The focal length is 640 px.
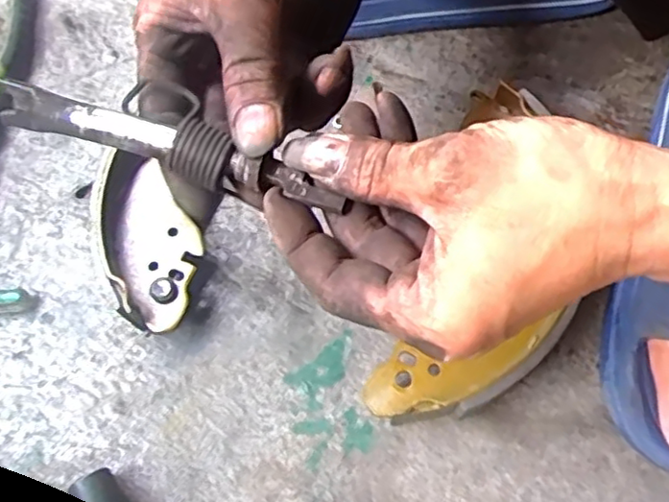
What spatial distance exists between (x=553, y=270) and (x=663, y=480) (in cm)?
20.7

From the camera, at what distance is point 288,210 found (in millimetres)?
235

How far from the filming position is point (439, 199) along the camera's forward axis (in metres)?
0.202

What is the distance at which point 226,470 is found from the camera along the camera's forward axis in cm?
34.7

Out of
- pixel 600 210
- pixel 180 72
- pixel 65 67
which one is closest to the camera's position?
pixel 600 210

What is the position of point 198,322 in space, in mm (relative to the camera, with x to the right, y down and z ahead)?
(-79, 41, 379)

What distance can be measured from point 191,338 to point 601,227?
25.0 cm

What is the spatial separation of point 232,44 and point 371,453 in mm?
223

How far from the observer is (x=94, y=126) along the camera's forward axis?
25.1 centimetres

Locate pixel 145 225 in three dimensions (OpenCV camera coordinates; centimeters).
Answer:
(-11.2, -1.6, 38.3)

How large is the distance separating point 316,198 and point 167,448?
0.190 meters

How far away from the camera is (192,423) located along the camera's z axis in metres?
0.357

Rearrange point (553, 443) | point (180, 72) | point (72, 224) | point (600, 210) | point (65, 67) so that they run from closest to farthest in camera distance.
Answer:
point (600, 210) < point (180, 72) < point (553, 443) < point (72, 224) < point (65, 67)

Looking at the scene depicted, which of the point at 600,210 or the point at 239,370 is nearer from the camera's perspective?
the point at 600,210

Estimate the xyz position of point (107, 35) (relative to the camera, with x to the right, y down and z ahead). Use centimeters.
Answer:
(-16.4, -15.7, 46.3)

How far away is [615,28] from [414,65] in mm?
148

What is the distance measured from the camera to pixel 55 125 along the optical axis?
0.826ft

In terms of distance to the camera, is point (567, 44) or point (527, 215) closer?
point (527, 215)

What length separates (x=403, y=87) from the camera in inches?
17.12

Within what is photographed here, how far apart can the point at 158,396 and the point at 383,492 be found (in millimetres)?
134

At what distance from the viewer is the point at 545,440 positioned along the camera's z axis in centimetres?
34.5

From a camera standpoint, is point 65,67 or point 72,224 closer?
point 72,224

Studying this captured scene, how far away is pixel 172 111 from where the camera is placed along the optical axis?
263mm
